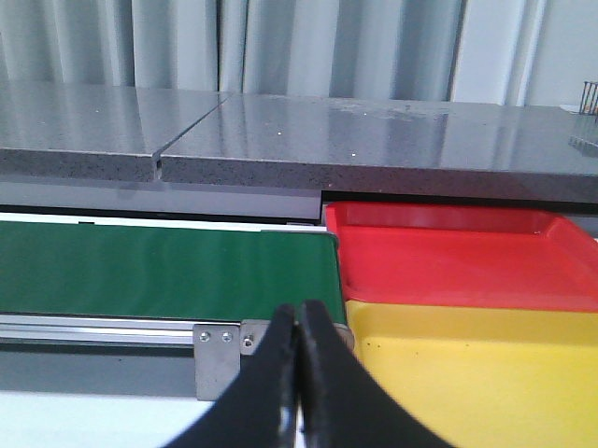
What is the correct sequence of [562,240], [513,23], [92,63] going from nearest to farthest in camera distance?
[562,240]
[513,23]
[92,63]

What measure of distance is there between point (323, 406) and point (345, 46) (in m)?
1.213

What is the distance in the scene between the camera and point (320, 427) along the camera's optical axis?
6.7 cm

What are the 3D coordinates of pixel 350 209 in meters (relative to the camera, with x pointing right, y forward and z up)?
(0.077, 0.645, 0.005)

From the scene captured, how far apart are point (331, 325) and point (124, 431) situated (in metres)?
0.285

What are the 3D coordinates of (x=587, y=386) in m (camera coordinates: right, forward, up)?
(0.234, 0.373, -0.140)

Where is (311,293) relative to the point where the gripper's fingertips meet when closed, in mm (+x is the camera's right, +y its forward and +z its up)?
(9, 249, -32)

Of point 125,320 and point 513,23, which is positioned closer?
point 125,320

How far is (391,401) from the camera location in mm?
72

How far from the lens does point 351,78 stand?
1235 mm

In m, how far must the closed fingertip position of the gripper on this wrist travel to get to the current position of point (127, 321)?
0.246

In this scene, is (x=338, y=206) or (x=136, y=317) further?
(x=338, y=206)

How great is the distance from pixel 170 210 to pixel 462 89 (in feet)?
2.878

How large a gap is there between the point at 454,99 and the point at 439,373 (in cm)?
98.1

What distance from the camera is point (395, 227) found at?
2.129 ft

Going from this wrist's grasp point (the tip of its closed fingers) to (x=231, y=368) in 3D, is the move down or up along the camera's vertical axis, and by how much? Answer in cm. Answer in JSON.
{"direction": "down", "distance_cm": 8.2}

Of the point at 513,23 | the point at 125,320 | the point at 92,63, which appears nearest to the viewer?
the point at 125,320

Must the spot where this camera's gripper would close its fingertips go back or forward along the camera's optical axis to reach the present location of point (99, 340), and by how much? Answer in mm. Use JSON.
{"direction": "forward", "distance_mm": 214}

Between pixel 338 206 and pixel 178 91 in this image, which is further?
pixel 178 91

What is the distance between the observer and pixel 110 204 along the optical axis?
0.658m

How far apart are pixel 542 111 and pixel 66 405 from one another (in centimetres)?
112.1

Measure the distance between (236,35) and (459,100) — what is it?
595mm

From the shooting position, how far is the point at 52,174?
2.053 feet

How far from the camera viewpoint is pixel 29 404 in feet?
1.115

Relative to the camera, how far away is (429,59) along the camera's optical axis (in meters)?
1.197

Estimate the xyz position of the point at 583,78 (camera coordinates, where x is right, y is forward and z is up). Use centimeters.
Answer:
(72.2, 116.5, 33.7)

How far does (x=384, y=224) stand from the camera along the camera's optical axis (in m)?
0.649
